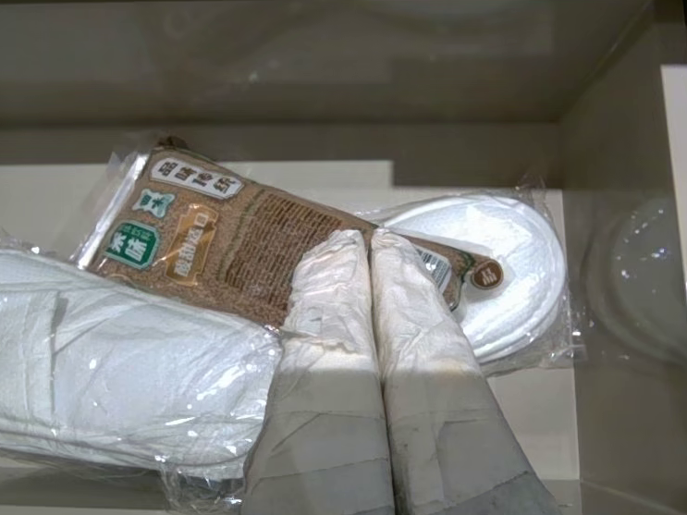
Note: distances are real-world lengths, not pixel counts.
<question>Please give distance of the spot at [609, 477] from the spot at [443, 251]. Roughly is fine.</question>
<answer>About 177 mm</answer>
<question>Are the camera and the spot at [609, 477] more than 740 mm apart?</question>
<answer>No</answer>
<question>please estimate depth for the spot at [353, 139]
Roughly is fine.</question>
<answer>About 469 mm</answer>
